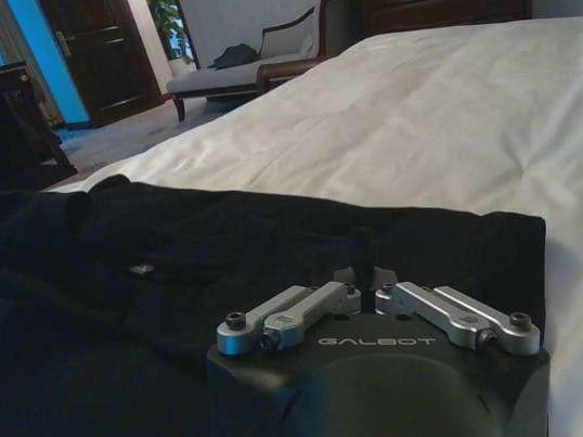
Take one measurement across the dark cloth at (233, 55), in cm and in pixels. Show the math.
Real span ≈ 41.2 cm
Edges: (213, 60), (255, 51)
Span in pixels = √((255 − 213)² + (60 − 51)²) = 43 px
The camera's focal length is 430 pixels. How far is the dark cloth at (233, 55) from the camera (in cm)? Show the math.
Distance from the camera = focal length × real span ÷ span in pixels = 430 × 41.2 ÷ 43 = 412.0 cm
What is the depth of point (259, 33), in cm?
401.0
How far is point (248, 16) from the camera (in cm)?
398.5
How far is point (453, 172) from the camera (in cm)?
48.9
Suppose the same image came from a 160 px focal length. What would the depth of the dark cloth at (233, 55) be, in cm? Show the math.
Distance from the camera = focal length × real span ÷ span in pixels = 160 × 41.2 ÷ 43 = 153.3 cm
